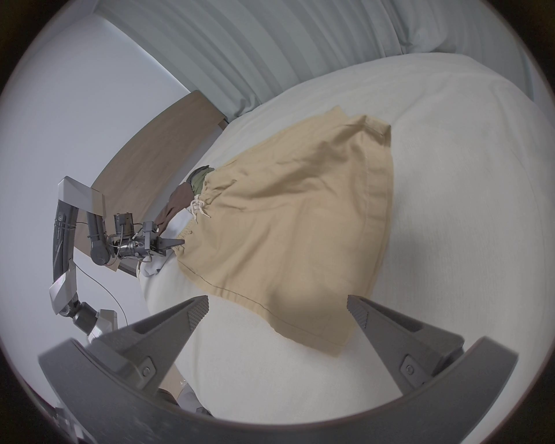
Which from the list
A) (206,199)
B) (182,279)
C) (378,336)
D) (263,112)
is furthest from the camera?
(263,112)

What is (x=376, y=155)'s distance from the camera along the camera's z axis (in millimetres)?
124

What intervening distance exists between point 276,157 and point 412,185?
0.261m

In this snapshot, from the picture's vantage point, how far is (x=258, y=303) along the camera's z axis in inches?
6.50

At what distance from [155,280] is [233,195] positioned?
409mm

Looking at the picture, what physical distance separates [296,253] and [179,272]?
31.0 cm

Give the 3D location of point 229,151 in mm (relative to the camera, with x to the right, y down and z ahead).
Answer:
(-208, -310, 603)

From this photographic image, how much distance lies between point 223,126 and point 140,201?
972 mm

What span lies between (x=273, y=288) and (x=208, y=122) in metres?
1.454

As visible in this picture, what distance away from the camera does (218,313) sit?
19.1 cm

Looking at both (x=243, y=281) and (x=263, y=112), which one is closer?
(x=243, y=281)

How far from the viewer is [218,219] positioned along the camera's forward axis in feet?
1.069

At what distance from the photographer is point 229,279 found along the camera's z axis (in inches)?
7.90

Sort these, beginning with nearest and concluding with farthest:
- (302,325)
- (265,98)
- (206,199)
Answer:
(302,325)
(206,199)
(265,98)

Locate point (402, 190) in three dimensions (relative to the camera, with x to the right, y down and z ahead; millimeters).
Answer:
(137, -35, 131)

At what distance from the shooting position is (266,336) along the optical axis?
0.140 meters

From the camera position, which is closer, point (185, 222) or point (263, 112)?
point (185, 222)

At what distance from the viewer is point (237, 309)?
0.179 metres

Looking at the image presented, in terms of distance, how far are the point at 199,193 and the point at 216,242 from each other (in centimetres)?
30.4

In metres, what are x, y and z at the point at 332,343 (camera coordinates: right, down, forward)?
(0.049, 0.106, 0.105)

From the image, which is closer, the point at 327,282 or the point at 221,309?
the point at 327,282

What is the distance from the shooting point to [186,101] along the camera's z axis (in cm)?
92.2

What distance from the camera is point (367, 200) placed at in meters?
0.146
